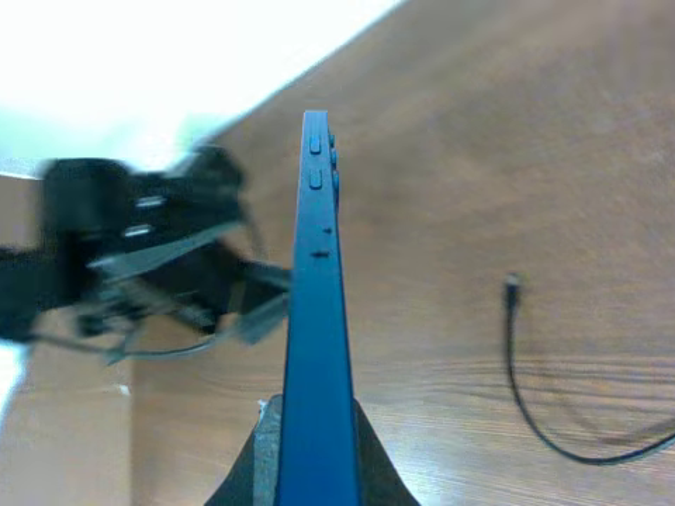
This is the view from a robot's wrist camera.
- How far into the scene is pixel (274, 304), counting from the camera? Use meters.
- 0.335 meters
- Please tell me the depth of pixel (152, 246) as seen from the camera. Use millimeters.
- 269 millimeters
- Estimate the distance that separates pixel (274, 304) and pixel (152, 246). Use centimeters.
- 10.1 centimeters
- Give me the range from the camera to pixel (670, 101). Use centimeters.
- 31.5 centimeters
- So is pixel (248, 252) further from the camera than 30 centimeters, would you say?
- yes
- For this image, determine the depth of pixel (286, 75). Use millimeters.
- 619 millimeters
